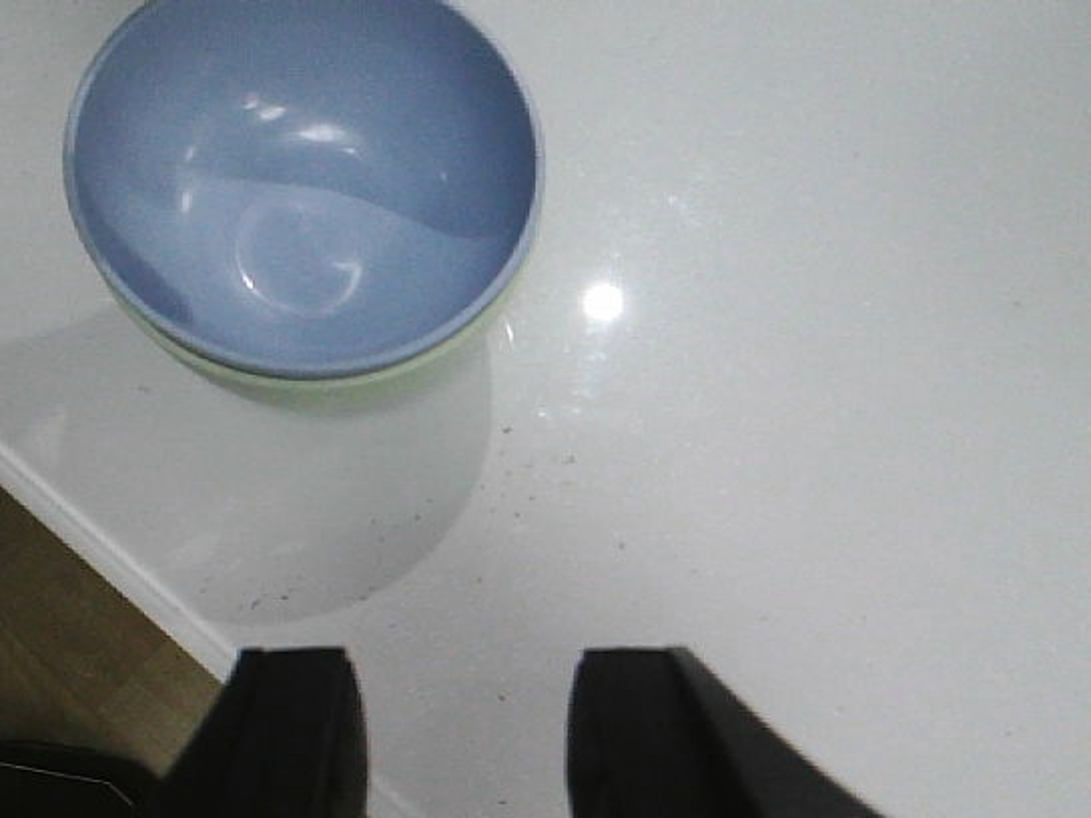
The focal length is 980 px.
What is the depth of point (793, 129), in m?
0.386
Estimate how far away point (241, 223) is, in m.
0.335
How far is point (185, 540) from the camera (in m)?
0.315
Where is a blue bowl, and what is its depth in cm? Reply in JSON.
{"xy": [303, 179], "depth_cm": 34.2}
